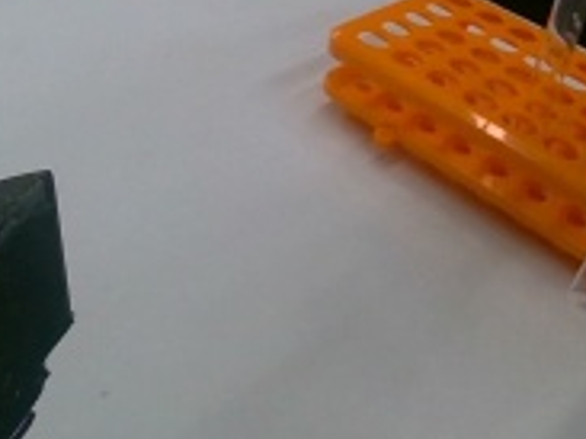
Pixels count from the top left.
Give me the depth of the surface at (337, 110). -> The camera is separated from the surface at (337, 110) by 15.4 in.
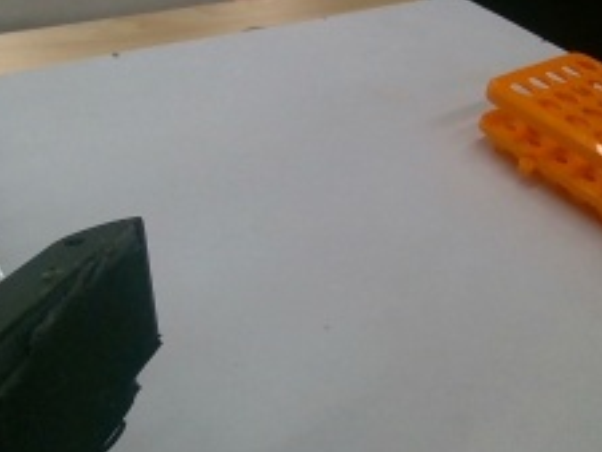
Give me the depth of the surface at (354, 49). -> The camera is separated from the surface at (354, 49) by 19.9 in.
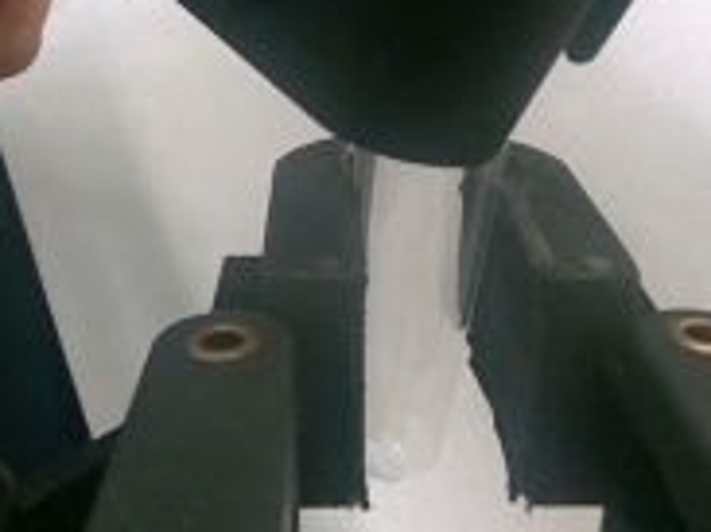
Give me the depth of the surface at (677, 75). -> The camera is separated from the surface at (677, 75) by 9.7 in.
